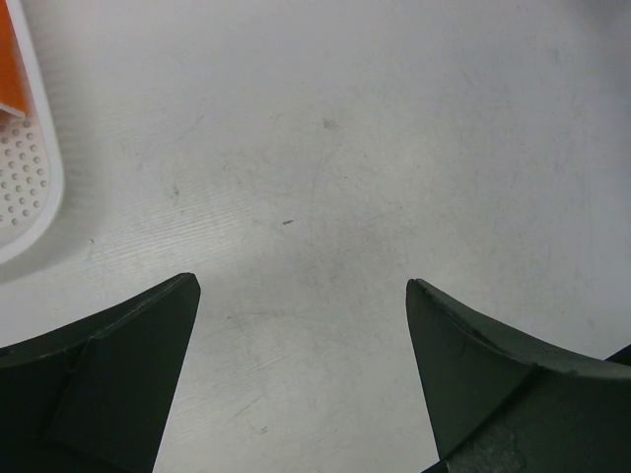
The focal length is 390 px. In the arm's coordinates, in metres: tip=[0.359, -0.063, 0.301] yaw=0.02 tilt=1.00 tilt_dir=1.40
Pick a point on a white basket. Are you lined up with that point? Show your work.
White basket: pixel (32, 168)
Spot straight below the gripper: (238, 278)
Offset right in the picture: about -0.201 m
Offset up in the picture: about 0.104 m
Picture right, in the arm's axes = (cos(yaw), sin(yaw)) = (cos(0.02), sin(0.02)) = (1.000, 0.020)
Picture up, in the arm's axes = (-sin(yaw), cos(yaw)) = (-0.020, 1.000)
Move = offset right * picture right + offset up * picture up = -0.201 * (1.000, 0.020) + 0.104 * (-0.020, 1.000) = (-0.203, 0.100) m
Target = tip + move = (0.359, -0.063) + (-0.203, 0.100) = (0.156, 0.037) m
Distance to move = sqrt((-0.203)^2 + 0.100^2) = 0.226 m
Lined up (within 0.02 m)? 0.226 >= 0.02, so no
